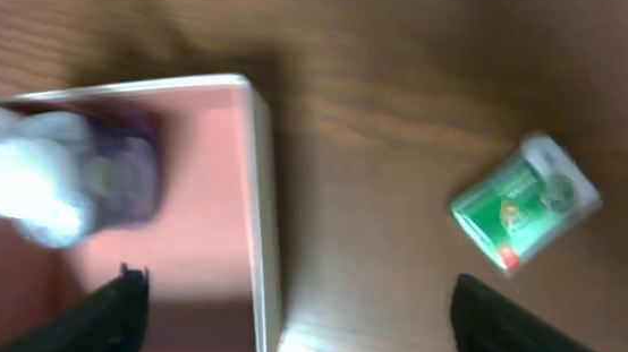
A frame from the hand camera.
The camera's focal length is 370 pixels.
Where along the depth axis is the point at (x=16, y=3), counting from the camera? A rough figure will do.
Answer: 12 inches
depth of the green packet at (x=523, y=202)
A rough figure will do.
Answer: 10 inches
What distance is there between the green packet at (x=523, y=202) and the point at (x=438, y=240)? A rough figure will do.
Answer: 3 inches
